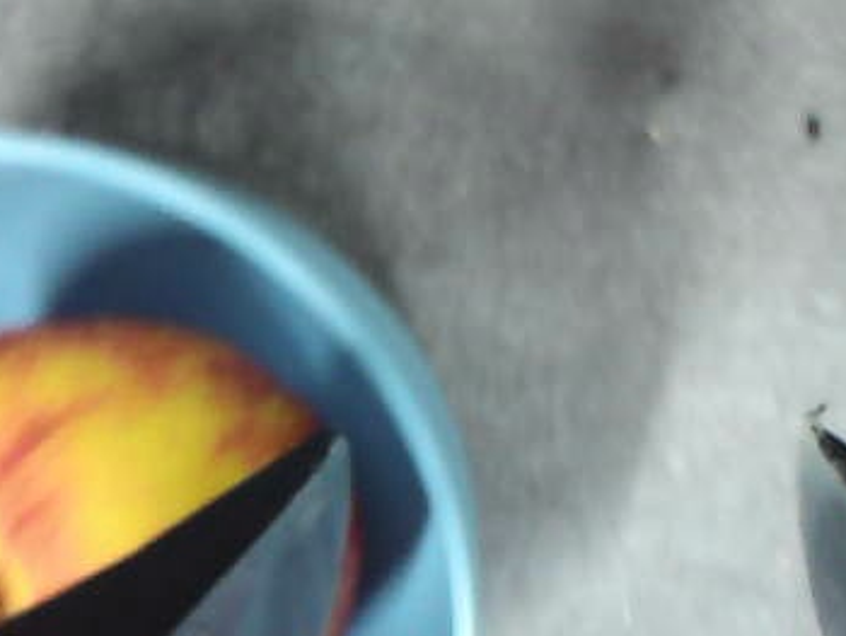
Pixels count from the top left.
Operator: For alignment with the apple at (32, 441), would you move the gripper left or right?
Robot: My answer: left.
